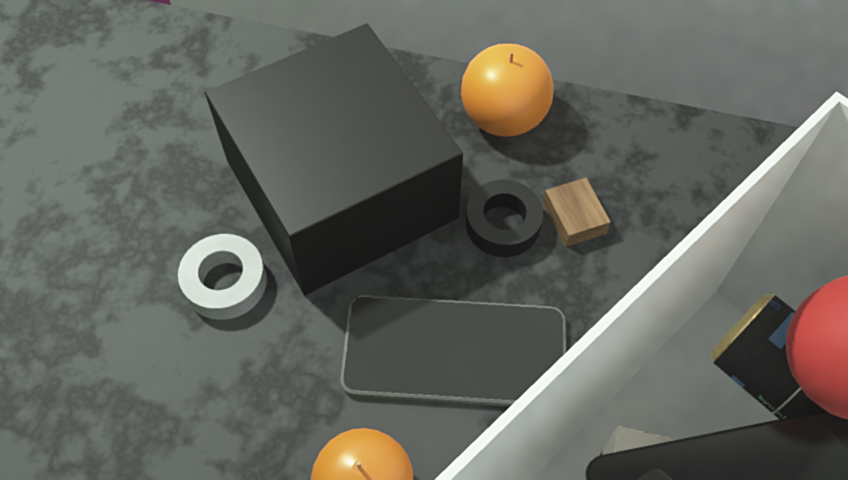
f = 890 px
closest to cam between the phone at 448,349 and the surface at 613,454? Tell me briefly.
That's the surface at 613,454.

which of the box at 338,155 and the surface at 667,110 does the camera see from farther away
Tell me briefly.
The surface at 667,110, it's more distant.

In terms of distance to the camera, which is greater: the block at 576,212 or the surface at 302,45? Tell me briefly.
That's the surface at 302,45.

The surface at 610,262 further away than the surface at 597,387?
yes

